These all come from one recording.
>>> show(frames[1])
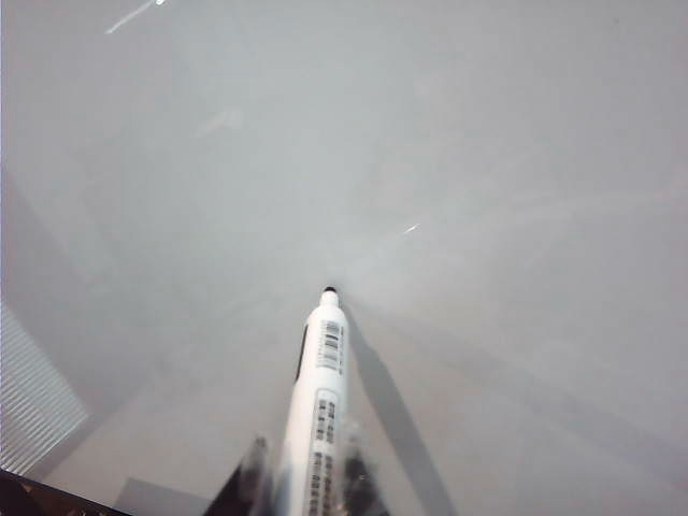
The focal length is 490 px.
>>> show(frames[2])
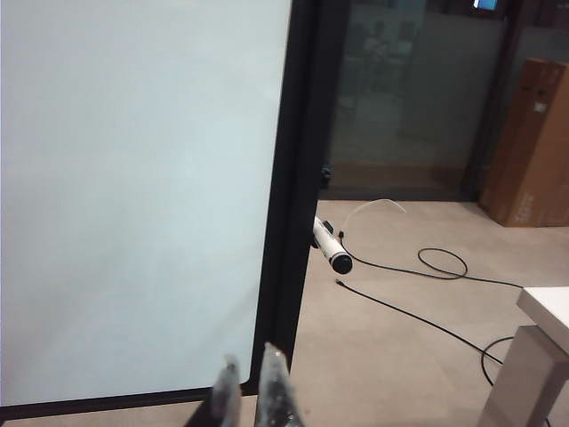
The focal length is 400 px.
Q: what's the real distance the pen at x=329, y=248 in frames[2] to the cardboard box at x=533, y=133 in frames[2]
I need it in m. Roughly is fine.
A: 2.54 meters or so.
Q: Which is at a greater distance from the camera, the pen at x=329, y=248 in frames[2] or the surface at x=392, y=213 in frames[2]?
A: My answer is the surface at x=392, y=213 in frames[2].
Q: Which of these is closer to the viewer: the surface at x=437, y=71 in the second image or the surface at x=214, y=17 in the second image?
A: The surface at x=214, y=17 in the second image is nearer.
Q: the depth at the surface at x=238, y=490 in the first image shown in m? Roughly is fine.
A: The camera is 0.08 meters from the surface at x=238, y=490 in the first image shown.
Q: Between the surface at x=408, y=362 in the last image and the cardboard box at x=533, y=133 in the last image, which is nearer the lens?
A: The surface at x=408, y=362 in the last image is closest.
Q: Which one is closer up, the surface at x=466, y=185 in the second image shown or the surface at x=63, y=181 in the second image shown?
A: The surface at x=63, y=181 in the second image shown is nearer the lens.
